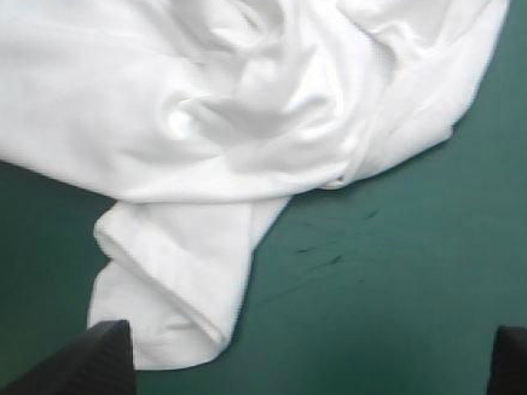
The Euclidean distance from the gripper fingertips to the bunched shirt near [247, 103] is 0.230 m.
